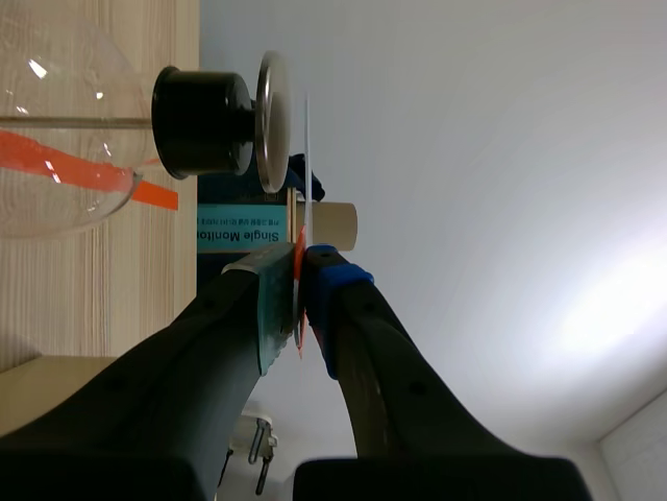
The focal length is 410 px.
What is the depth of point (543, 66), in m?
0.86
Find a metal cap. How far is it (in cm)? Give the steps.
Location: (273, 119)
Opposite edges: (272, 51), (272, 193)
Apparent size = 193 - 51 = 142 px
Actual size ≈ 4.7 cm
Distance from the camera = focal length · actual size / apparent size = 410 · 4.7 / 142 = 13.6 cm
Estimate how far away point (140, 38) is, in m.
0.35
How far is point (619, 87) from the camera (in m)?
0.89
